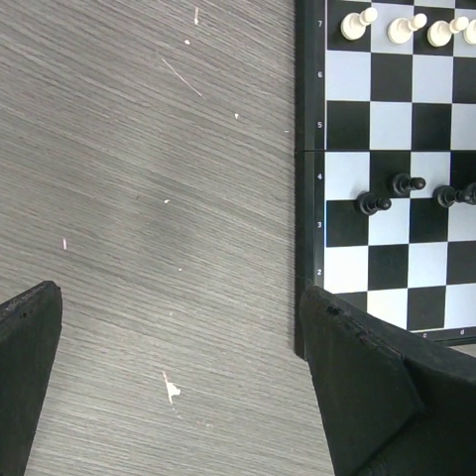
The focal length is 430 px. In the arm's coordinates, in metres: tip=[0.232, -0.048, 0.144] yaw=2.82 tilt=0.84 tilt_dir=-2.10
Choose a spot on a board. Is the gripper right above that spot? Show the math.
Board: pixel (457, 114)
Going straight down, the gripper lands at: (138, 257)
Error right in the image ≈ 0.219 m
Error up in the image ≈ 0.097 m
Image right, in the arm's axes = (cos(yaw), sin(yaw)) = (cos(2.82), sin(2.82)) = (-0.949, 0.316)
Image up, in the arm's axes = (-sin(yaw), cos(yaw)) = (-0.316, -0.949)
Move = error right × image right + error up × image up = 0.219 × (-0.949, 0.316) + 0.097 × (-0.316, -0.949) = (-0.238, -0.023) m
Target = tip + move = (0.232, -0.048) + (-0.238, -0.023) = (-0.006, -0.071) m
Length of the move = √((-0.238)² + (-0.023)²) = 0.239 m
Lined up (within 0.02 m)? 0.239 ≥ 0.02, so no
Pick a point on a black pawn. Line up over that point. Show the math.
Black pawn: pixel (372, 203)
Going straight down, the gripper lands at: (138, 257)
Error right in the image ≈ 0.148 m
Error up in the image ≈ 0.034 m
Image right, in the arm's axes = (cos(yaw), sin(yaw)) = (cos(2.82), sin(2.82)) = (-0.949, 0.316)
Image up, in the arm's axes = (-sin(yaw), cos(yaw)) = (-0.316, -0.949)
Move = error right × image right + error up × image up = 0.148 × (-0.949, 0.316) + 0.034 × (-0.316, -0.949) = (-0.151, 0.015) m
Target = tip + move = (0.232, -0.048) + (-0.151, 0.015) = (0.081, -0.033) m
Length of the move = √((-0.151)² + 0.015²) = 0.152 m
Lined up already (within 0.02 m)? 0.152 ≥ 0.02, so no
